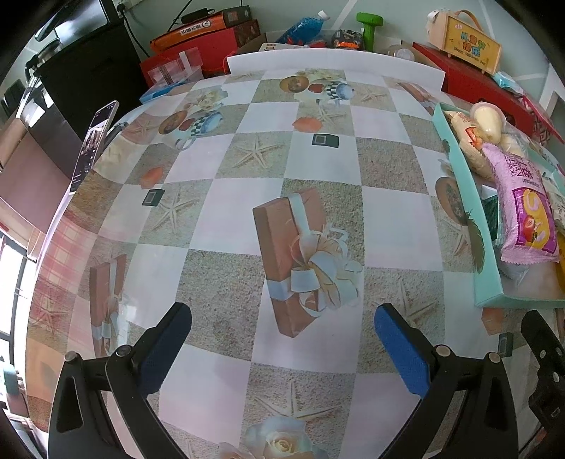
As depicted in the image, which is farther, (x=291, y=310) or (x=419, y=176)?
(x=419, y=176)

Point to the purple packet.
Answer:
(523,208)

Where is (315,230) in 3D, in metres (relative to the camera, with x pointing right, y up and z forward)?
(0.023, 0.009, 0.146)

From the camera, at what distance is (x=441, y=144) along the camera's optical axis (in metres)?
0.18

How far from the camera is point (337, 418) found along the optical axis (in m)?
0.09

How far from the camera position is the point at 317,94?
0.23m

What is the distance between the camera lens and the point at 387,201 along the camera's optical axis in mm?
150

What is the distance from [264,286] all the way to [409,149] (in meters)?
0.19

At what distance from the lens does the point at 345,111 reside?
0.21 metres

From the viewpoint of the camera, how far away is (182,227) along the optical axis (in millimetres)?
162

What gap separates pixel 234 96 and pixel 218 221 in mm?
204

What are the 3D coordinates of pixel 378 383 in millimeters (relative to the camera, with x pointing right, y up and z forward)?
(57, -82, 98)

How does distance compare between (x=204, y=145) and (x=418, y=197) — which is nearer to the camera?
(x=418, y=197)

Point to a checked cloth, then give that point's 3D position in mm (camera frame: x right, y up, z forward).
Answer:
(225,218), at (-42, 18, 159)

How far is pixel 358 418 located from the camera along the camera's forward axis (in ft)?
0.30

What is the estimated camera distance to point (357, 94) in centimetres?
22.2

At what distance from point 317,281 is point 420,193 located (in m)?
0.12

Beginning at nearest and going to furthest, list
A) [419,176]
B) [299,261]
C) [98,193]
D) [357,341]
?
[357,341] → [299,261] → [419,176] → [98,193]

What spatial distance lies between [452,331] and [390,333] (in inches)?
2.65
